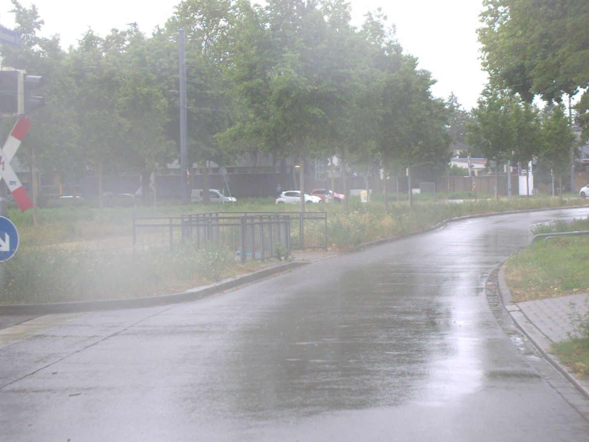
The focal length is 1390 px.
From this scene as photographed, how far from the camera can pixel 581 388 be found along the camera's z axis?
10894mm

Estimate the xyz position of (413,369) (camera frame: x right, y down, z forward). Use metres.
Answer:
(1.01, 1.24, 11.79)

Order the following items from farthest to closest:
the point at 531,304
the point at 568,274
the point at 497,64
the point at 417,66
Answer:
the point at 497,64 → the point at 417,66 → the point at 568,274 → the point at 531,304

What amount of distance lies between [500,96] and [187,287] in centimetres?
5664

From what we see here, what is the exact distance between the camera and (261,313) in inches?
698

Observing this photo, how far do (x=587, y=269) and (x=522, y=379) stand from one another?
11334 millimetres

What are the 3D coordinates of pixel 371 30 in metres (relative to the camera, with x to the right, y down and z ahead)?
(2.41, -5.88, 43.30)

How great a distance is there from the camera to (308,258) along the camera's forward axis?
29231mm

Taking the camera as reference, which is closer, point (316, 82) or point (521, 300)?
point (521, 300)

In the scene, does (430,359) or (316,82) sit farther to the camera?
(316,82)

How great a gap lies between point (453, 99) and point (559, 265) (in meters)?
33.3

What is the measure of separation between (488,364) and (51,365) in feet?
25.1

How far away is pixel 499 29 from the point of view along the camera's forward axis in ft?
203

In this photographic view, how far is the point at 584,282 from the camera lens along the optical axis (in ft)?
64.0

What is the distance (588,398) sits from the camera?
1037 centimetres

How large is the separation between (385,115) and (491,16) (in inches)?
792

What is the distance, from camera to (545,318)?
15981mm

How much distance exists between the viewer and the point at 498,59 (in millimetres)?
61421

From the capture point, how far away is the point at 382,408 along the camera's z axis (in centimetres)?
973

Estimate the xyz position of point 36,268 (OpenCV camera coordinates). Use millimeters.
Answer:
(-3287, 597, 17784)

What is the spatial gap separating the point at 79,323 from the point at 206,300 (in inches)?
79.7

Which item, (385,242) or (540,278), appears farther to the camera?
(385,242)

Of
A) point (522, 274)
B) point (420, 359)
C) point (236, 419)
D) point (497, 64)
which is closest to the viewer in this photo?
point (236, 419)
